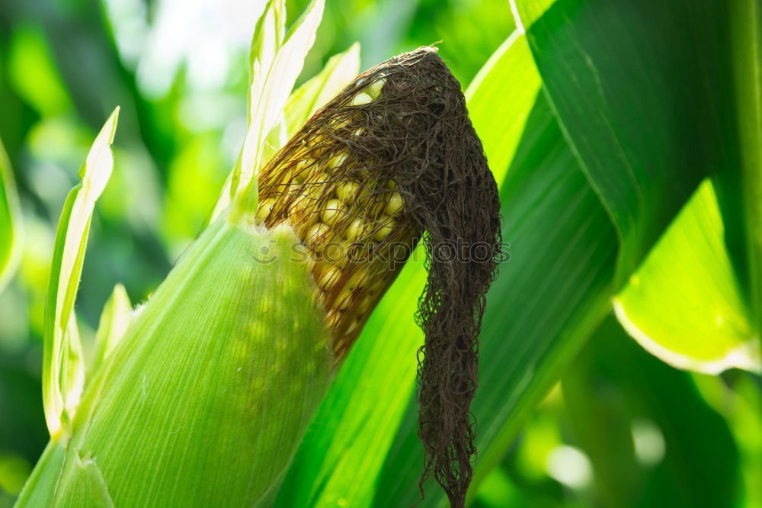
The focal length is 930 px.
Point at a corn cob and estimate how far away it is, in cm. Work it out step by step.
Pixel: (281, 342)
Opposite edges: (22, 506), (472, 132)
Apparent size = √((472 − 22)² + (506 − 132)²) = 585 px
True size ≈ 18.0 cm
Depth = focal length × true size ÷ apparent size = 930 × 18.0 ÷ 585 = 28.6 cm
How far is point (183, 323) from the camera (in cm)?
28.2
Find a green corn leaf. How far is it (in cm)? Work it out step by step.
Pixel: (369, 363)
Opposite edges: (315, 504), (525, 46)
Apparent size = √((525 − 315)² + (504 − 46)²) = 504 px
True size ≈ 18.4 cm
Depth = focal length × true size ÷ apparent size = 930 × 18.4 ÷ 504 = 34.0 cm
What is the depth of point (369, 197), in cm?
28.3
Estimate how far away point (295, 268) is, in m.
0.29
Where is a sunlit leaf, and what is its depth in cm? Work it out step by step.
Pixel: (68, 284)
Opposite edges: (52, 437), (116, 110)
Apparent size = √((116 − 52)² + (437 − 110)²) = 333 px
True size ≈ 10.5 cm
Depth = focal length × true size ÷ apparent size = 930 × 10.5 ÷ 333 = 29.3 cm
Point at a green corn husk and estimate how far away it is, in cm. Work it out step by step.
Pixel: (200, 385)
Opposite edges: (94, 504), (305, 264)
Apparent size = √((305 − 94)² + (504 − 264)²) = 320 px
True size ≈ 9.7 cm
Depth = focal length × true size ÷ apparent size = 930 × 9.7 ÷ 320 = 28.2 cm
